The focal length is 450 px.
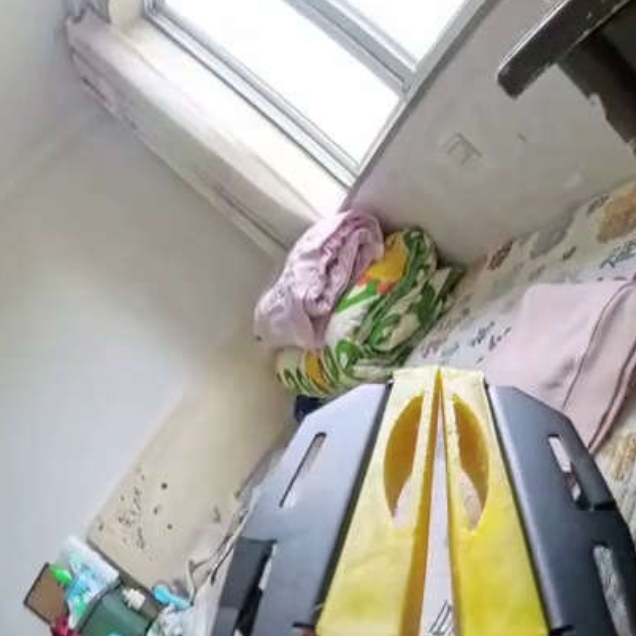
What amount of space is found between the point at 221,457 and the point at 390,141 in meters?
1.901

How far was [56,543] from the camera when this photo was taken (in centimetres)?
237.4

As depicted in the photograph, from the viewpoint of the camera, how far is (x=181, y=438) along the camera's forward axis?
2.550m

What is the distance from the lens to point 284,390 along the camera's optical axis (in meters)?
2.617

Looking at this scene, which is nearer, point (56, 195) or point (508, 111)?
point (508, 111)

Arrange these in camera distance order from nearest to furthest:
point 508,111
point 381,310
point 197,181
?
point 508,111 → point 381,310 → point 197,181

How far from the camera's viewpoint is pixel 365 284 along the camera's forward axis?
1.688m

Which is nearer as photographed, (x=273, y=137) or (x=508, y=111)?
(x=508, y=111)

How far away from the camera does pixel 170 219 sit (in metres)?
2.700

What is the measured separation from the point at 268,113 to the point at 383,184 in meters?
0.711

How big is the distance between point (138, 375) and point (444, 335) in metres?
1.897

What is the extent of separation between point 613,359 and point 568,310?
178 millimetres

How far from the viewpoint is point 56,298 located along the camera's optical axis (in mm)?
2593

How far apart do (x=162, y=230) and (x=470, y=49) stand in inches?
83.14

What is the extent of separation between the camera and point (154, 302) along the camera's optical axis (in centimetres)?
264.2

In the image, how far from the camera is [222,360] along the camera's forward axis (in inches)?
103.74

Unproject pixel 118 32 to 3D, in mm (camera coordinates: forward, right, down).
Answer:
(2006, -1068, -1419)

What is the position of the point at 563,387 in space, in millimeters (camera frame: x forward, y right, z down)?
(530, 320, 87)

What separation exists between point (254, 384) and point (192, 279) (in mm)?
704

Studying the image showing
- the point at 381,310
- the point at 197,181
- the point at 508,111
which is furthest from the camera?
the point at 197,181

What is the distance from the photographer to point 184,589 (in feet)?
6.487

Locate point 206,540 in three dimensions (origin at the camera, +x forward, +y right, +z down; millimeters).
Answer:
(2126, -609, 1079)

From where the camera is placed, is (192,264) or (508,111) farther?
(192,264)
